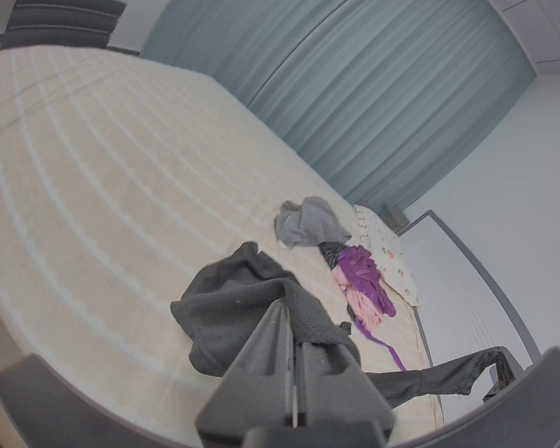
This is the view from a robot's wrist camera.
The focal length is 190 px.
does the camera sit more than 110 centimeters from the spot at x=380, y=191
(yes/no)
yes
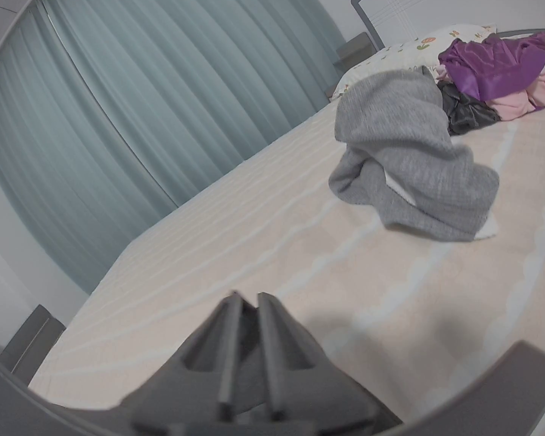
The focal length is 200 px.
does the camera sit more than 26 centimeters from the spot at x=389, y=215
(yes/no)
no
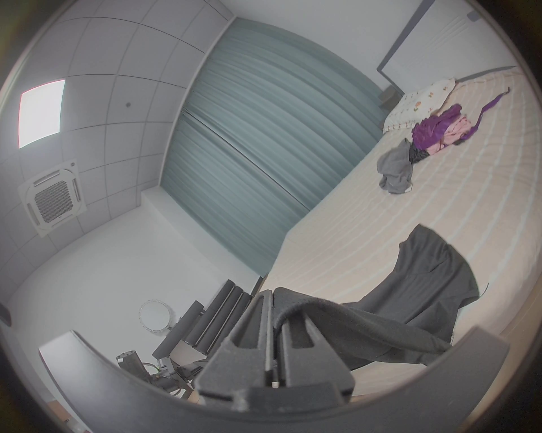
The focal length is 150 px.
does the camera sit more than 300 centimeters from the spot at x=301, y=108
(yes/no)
no
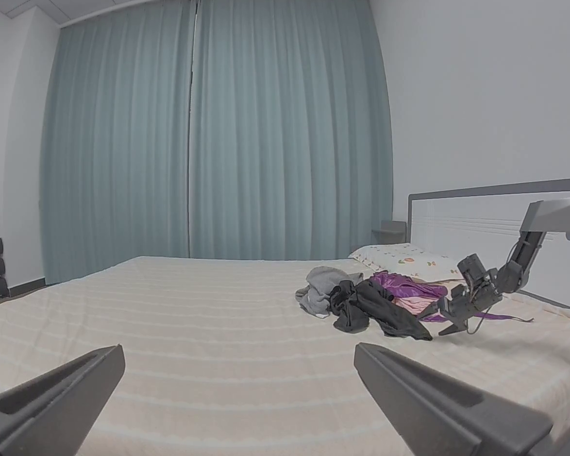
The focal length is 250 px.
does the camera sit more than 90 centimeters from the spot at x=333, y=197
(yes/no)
yes
